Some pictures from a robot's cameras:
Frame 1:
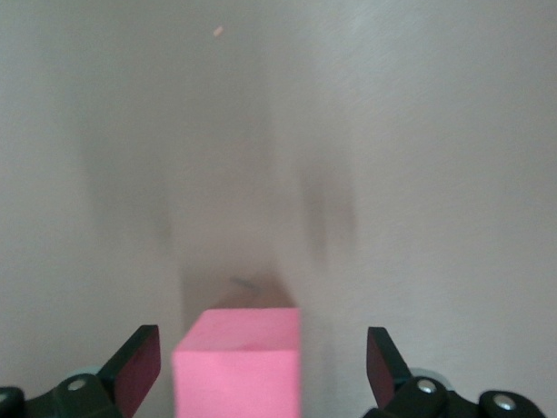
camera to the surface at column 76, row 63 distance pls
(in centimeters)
22.2
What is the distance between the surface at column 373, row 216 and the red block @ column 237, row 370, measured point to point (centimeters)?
11.5
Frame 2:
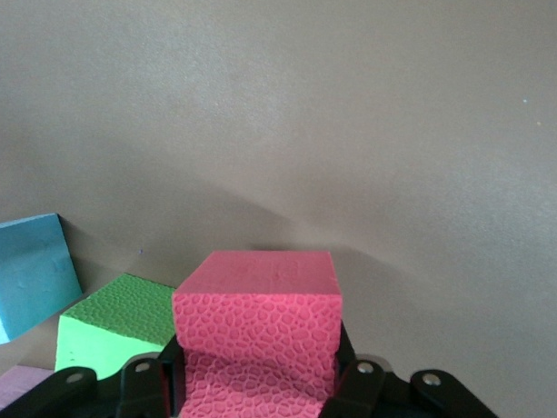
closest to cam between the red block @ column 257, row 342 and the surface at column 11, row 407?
surface at column 11, row 407
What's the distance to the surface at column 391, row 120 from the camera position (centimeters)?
19.7
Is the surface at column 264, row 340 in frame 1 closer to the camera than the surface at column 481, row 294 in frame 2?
Yes
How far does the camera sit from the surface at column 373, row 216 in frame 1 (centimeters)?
21.2
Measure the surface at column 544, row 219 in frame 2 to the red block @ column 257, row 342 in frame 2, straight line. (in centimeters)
18.1
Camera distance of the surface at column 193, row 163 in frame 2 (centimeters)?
21.6
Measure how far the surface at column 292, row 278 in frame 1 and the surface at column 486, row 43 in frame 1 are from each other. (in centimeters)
17.9
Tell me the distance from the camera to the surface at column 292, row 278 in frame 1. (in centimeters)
21.9
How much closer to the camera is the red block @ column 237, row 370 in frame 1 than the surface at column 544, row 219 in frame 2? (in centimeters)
3.3
